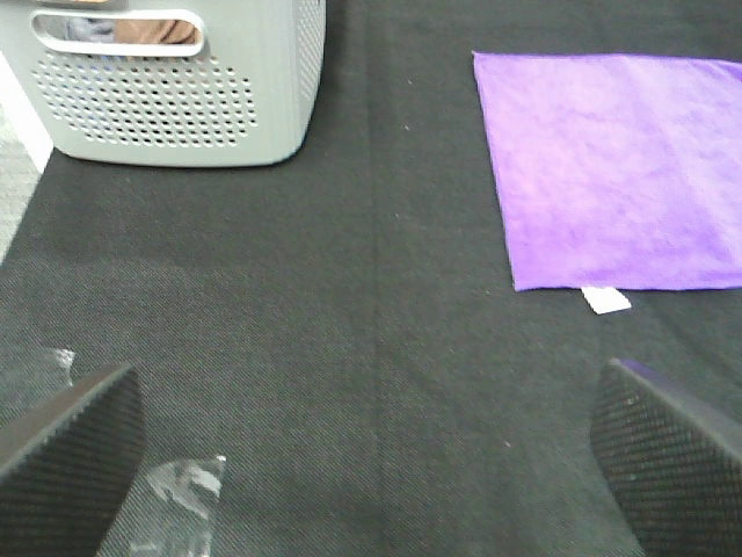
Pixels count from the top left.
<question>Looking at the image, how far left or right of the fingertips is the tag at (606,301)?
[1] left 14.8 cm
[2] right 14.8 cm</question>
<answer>[2]</answer>
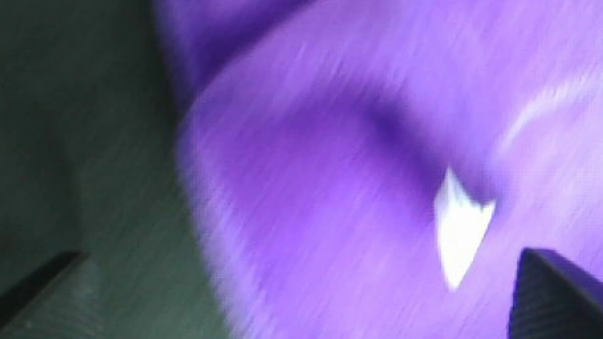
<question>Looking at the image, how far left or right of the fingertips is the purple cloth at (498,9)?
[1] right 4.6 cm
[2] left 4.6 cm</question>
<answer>[1]</answer>
